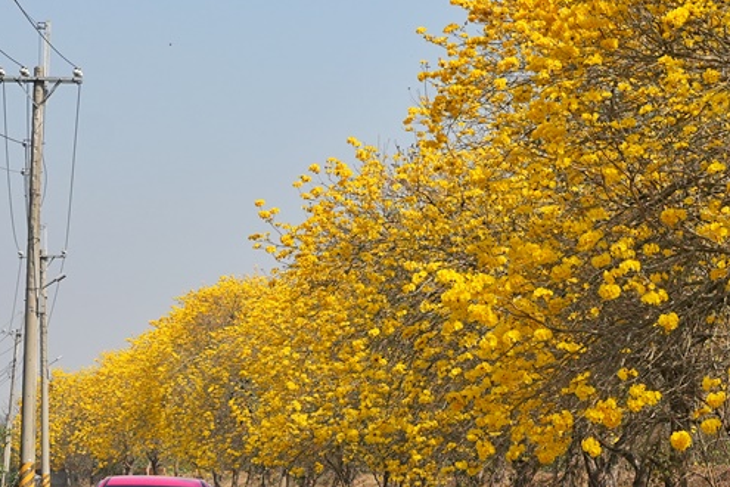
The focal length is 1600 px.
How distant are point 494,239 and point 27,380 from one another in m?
9.10

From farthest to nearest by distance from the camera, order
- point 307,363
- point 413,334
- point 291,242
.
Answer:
point 307,363
point 291,242
point 413,334

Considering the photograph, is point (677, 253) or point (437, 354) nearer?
point (677, 253)

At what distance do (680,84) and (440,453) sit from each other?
2301 centimetres

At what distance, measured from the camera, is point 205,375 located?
66.2m

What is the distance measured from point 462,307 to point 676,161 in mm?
2246

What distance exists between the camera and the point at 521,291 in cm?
1394

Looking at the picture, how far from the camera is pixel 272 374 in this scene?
143ft

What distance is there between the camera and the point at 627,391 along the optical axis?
13907 mm

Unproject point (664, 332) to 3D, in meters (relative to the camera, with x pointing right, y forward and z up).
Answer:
(2.60, 13.82, -0.78)

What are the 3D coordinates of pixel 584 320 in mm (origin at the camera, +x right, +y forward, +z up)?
(1928, 13988, -682)

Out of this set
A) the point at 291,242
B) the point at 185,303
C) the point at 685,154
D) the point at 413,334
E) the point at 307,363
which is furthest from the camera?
the point at 185,303

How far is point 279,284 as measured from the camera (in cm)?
4318

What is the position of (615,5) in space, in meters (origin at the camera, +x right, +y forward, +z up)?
(2.23, 14.07, 2.12)

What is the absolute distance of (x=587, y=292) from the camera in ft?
46.5

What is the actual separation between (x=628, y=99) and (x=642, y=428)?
16.2 ft

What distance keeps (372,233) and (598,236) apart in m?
13.6

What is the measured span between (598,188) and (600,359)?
164cm

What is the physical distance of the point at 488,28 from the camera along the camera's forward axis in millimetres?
20586

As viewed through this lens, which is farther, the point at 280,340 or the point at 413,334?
the point at 280,340

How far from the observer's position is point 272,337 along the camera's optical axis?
44.0 meters

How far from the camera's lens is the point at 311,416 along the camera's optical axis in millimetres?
37347

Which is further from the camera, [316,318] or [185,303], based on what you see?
[185,303]
